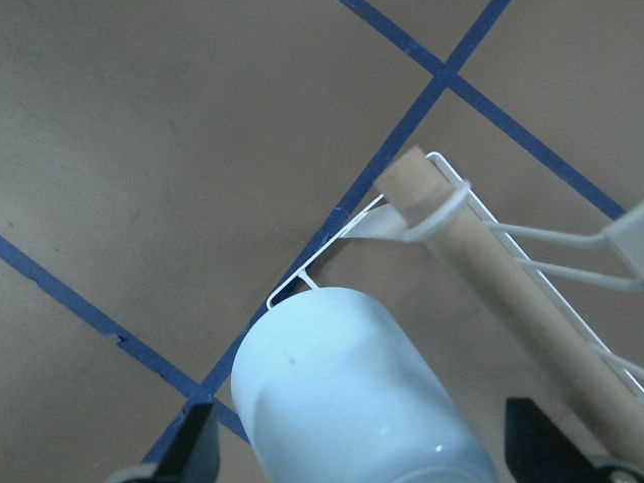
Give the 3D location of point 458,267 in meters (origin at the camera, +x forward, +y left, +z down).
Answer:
(0.110, -0.032, 0.006)

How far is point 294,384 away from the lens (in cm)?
15.5

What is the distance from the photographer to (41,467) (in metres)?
0.270

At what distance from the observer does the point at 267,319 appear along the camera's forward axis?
0.593 feet

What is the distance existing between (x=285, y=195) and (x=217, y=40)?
0.099 meters

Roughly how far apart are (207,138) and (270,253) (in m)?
0.076

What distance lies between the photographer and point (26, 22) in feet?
0.887

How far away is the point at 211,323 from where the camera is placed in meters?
0.276

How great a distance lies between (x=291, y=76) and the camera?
0.279 m

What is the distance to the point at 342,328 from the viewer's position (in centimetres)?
16.5

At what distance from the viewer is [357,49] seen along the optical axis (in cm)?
28.1

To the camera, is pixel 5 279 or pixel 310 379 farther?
pixel 5 279

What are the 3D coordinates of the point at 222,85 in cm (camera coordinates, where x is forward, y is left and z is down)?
(27.7, 5.8, -9.1)

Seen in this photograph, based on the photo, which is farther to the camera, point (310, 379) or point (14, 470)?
point (14, 470)

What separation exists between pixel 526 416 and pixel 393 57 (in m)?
0.220

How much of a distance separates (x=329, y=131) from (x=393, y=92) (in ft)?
0.149

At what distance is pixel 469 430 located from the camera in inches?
5.42

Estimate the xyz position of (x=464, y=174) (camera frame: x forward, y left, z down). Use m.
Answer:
(0.284, -0.085, -0.040)

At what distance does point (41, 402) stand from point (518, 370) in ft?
0.918

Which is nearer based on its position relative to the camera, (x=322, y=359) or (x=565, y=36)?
(x=322, y=359)

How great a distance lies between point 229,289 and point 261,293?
0.019 meters
